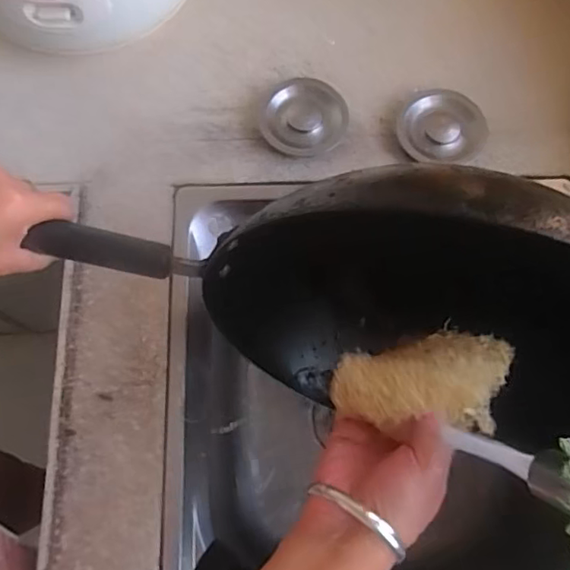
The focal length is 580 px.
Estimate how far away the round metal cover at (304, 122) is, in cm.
54.7
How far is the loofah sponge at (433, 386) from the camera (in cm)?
34.0
